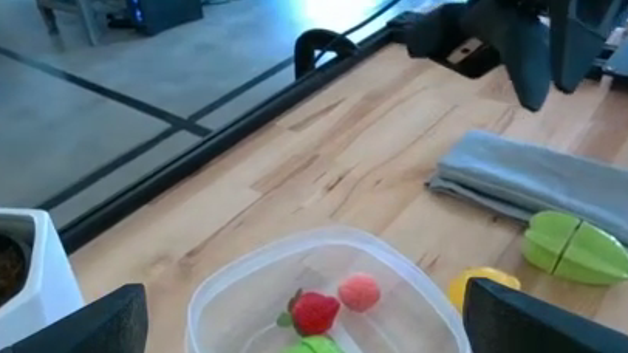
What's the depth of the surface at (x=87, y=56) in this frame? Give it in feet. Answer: Its depth is about 11.2 feet.
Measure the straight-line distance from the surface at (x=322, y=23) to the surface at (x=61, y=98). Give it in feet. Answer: That's roughly 6.0 feet.
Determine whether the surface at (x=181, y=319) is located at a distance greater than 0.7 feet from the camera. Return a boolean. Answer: true
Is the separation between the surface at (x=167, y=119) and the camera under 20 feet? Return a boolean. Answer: true
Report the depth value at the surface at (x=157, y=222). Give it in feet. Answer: It's about 1.6 feet away.
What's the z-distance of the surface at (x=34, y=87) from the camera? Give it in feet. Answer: It's roughly 10.0 feet from the lens.
